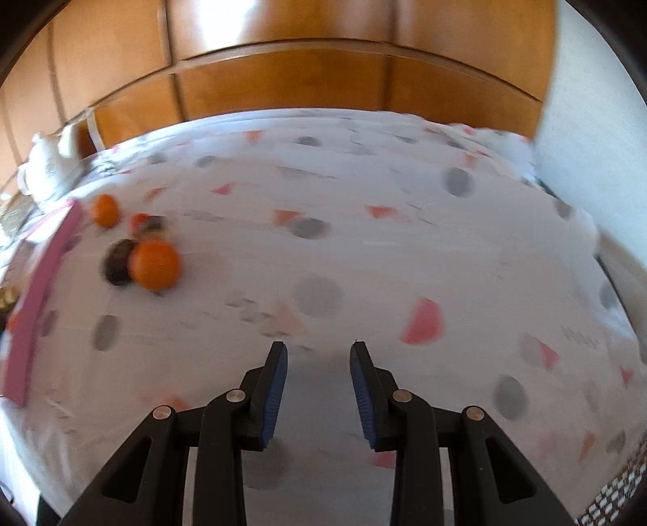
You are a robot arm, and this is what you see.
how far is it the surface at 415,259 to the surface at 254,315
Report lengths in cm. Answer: 12.5cm.
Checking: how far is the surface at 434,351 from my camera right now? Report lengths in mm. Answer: 135mm.
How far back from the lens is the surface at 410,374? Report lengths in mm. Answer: 128mm.
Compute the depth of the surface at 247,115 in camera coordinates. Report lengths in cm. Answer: 36.0cm.
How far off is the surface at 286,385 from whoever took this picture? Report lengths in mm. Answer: 125mm.
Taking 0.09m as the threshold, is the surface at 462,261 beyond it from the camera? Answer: Yes.
